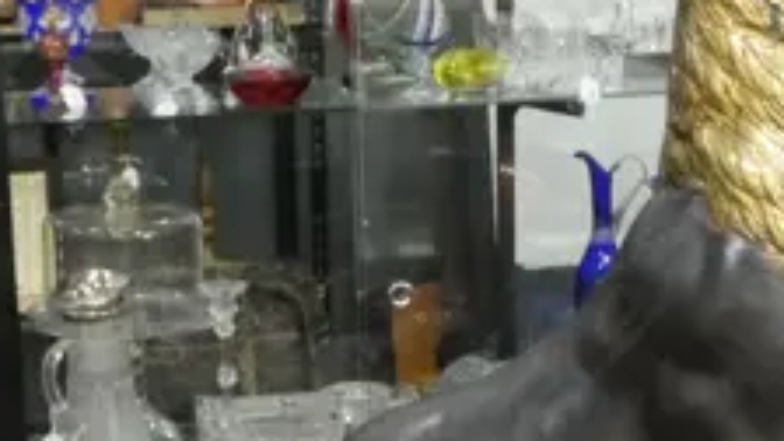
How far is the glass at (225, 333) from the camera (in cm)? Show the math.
Edges: (225, 275), (218, 392)
Real span ≈ 14.7 cm
Apparent span = √((225 - 218)² + (392 - 275)²) = 117 px
Focal length ≈ 2810 px
Depth = focal length × real span / apparent span = 2810 × 14.7 / 117 = 353.1 cm
